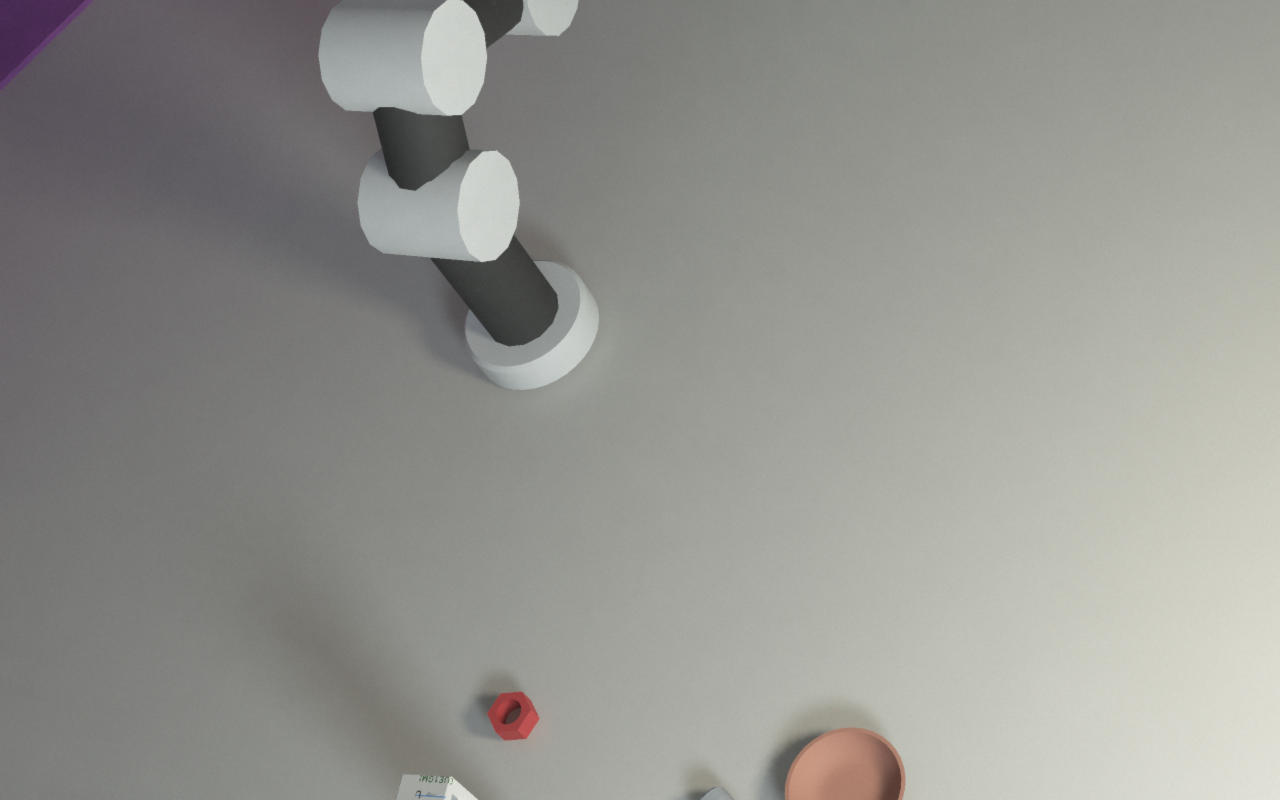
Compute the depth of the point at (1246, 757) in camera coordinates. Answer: Roughly 1.46 metres
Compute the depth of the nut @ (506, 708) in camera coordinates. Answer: Roughly 1.69 metres
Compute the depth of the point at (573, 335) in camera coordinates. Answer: Roughly 1.83 metres
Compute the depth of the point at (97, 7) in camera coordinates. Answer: Roughly 2.37 metres
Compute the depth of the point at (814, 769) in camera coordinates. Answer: Roughly 1.56 metres
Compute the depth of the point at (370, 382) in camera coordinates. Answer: Roughly 1.93 metres
